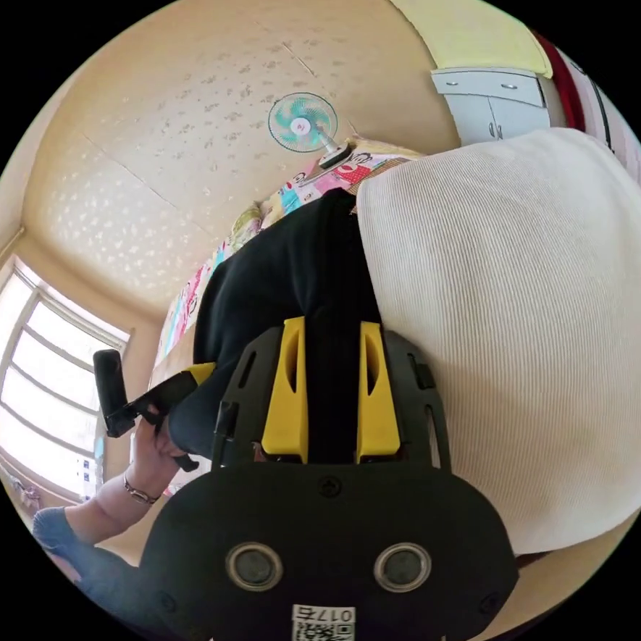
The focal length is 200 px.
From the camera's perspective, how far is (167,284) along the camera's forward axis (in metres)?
1.705

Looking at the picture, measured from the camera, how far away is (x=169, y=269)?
5.250 ft

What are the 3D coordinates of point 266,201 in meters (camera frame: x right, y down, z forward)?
(-0.411, -0.899, 1.367)

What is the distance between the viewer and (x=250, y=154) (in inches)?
43.83

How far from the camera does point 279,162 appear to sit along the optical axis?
3.991 ft

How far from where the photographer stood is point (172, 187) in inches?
43.08

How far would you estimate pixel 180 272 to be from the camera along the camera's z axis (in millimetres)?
1667

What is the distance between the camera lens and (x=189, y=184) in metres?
1.136

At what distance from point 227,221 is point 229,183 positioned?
0.313 m

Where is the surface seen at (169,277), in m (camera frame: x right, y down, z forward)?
(-1.493, -0.433, 1.665)

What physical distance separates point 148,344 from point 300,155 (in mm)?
2347

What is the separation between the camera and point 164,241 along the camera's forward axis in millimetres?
1407

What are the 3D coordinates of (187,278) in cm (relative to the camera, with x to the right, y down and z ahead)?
(-130.3, -42.0, 172.6)

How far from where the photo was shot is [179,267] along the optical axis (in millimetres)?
1628
